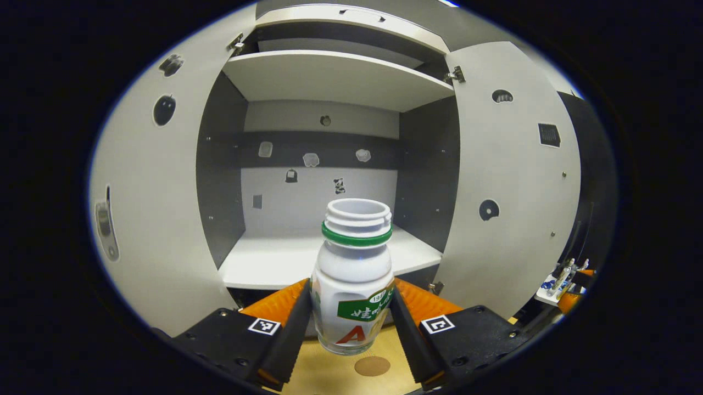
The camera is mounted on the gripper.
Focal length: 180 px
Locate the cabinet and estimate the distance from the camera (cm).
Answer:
(220,164), 28.5 cm
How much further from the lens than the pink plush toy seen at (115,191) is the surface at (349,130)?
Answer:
I don't see any pink plush toy in this image.
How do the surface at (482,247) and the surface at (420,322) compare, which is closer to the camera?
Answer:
The closer one is the surface at (420,322).
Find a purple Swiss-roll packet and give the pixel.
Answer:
There isn't a purple Swiss-roll packet in this view.
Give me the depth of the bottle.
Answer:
I'd say 8.3 cm.
